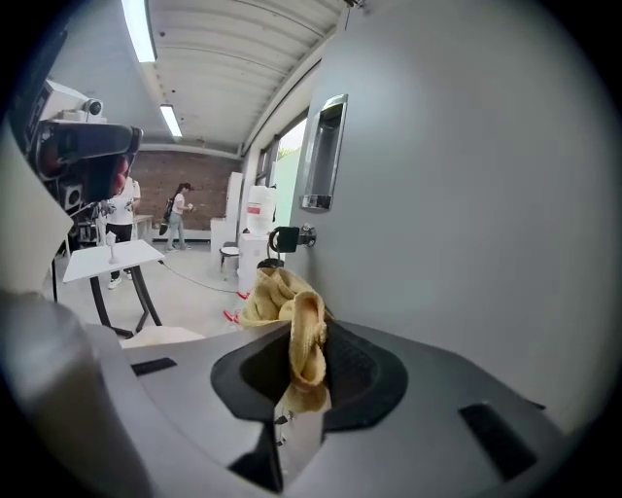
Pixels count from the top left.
**Question:** So how far away from us is the yellow cloth located at x=304, y=336 in this picture?
**Answer:** approx. 86 mm

**Question:** So how far away from us is point x=410, y=317 in this picture?
**Answer:** approx. 71 mm

**Question:** So how far away from us is point x=320, y=150 in this picture?
**Answer:** approx. 125 mm

**Question:** So how far away from us is point x=422, y=140 in this picture?
**Answer:** approx. 64 mm

